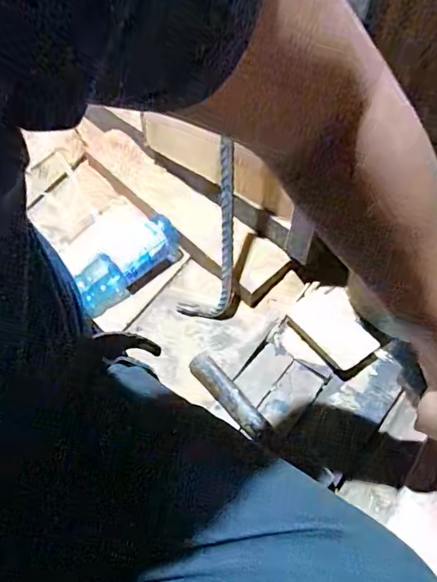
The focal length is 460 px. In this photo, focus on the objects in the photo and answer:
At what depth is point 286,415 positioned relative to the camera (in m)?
0.614

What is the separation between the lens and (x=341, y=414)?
0.616 meters

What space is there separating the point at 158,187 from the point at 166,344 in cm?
27.2

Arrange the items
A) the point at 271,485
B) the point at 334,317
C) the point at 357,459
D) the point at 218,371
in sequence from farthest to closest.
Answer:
the point at 334,317, the point at 218,371, the point at 357,459, the point at 271,485

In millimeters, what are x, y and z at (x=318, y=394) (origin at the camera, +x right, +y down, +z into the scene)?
(147, 154, 635)

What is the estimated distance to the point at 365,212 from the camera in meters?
0.312

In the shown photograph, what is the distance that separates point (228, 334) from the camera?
70.4 centimetres

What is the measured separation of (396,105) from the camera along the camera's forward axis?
0.273 meters

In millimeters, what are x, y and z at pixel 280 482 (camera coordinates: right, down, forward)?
(48, 144, 314)

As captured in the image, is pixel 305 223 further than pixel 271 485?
Yes

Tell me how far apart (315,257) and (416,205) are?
1.353 ft

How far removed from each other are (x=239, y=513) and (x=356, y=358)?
40.5 centimetres

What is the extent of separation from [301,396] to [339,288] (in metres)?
0.188

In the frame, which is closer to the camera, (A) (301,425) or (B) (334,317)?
(A) (301,425)

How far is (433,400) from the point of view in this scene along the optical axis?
15.36 inches

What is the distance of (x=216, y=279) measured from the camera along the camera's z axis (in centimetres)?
77.1

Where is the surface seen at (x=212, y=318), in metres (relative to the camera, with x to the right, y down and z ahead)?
(-0.005, 0.053, 0.722)

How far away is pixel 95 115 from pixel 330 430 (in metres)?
0.648

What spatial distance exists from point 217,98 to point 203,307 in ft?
1.538

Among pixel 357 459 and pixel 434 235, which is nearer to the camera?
pixel 434 235

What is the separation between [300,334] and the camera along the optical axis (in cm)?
69.2

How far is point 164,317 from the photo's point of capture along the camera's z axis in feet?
2.369

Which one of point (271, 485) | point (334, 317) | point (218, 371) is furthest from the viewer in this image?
point (334, 317)
